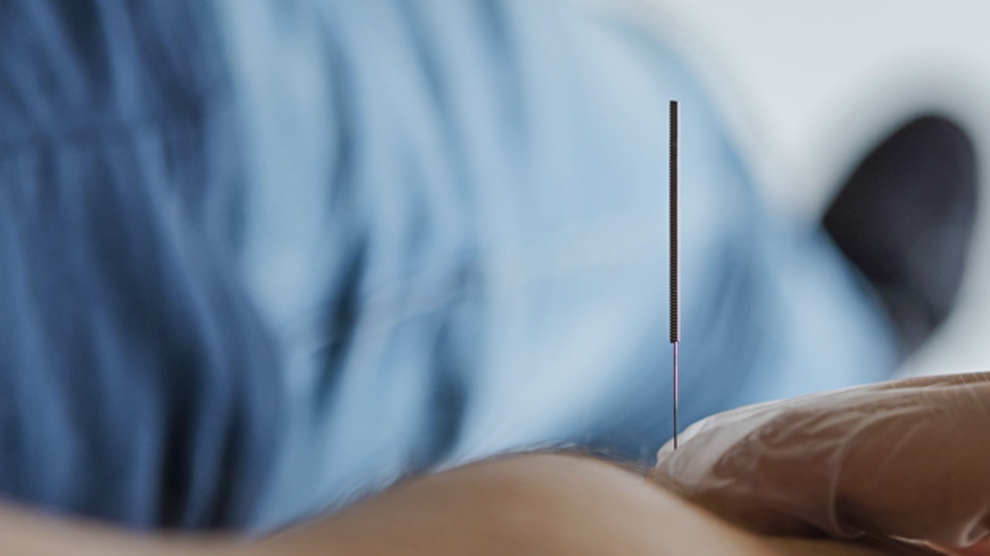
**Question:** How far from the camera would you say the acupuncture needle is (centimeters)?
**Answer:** 17.6 cm

